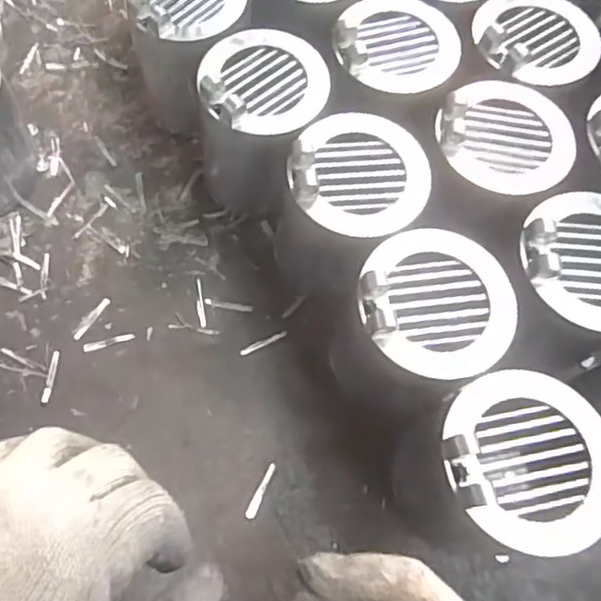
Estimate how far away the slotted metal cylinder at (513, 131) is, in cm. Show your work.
Opposite edges: (435, 138), (575, 138)
Actual size ≈ 9.1 cm
Apparent size = 575 - 435 = 140 px
Focal length ≈ 650 px
Distance from the camera = focal length × actual size / apparent size = 650 × 9.1 / 140 = 42.2 cm
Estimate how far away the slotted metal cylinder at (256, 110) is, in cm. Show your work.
Opposite edges: (261, 28), (261, 213)
Actual size ≈ 13.7 cm
Apparent size = 213 - 28 = 185 px
Distance from the camera = focal length × actual size / apparent size = 650 × 13.7 / 185 = 48.1 cm
